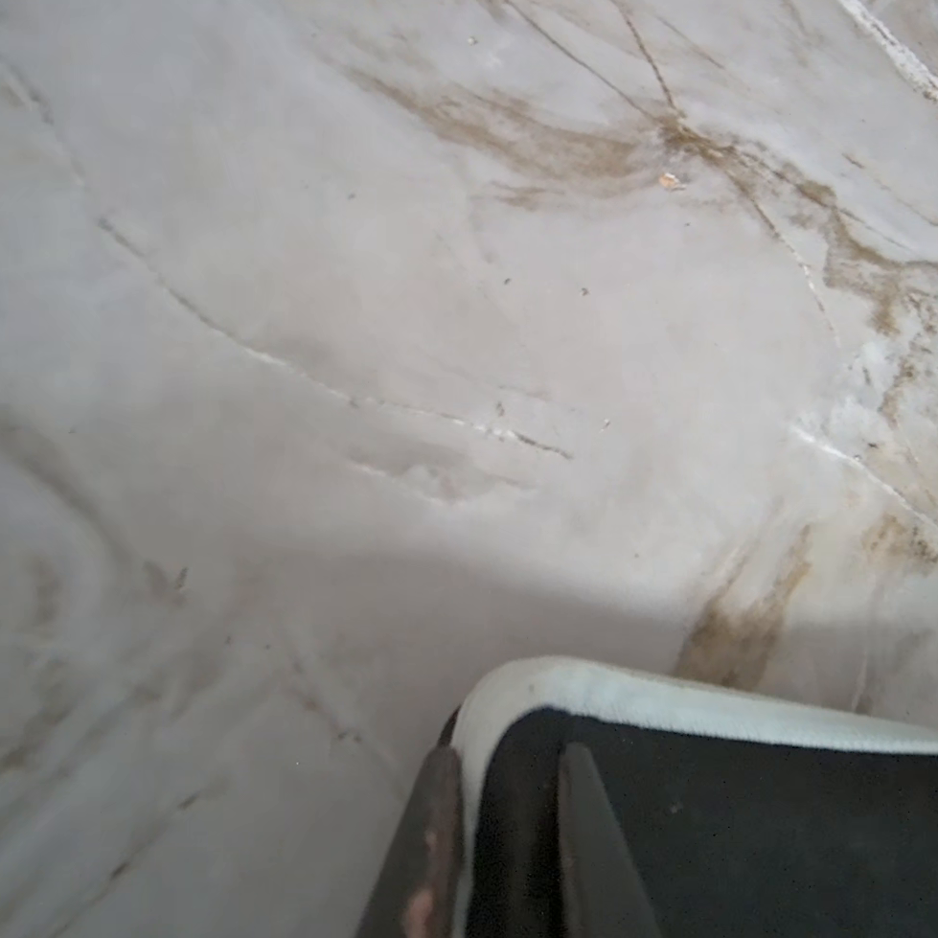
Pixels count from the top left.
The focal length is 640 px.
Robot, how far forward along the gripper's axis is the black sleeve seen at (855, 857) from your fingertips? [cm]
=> Around 1.4 cm to go.
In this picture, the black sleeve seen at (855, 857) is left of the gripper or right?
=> From what I can see, right.
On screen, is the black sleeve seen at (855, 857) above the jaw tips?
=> No.
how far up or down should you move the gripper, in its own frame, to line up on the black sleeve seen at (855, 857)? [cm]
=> Estimate: 4.1 cm down.
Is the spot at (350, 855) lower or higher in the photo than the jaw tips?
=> In the photo, the spot at (350, 855) appears lower than the jaw tips.
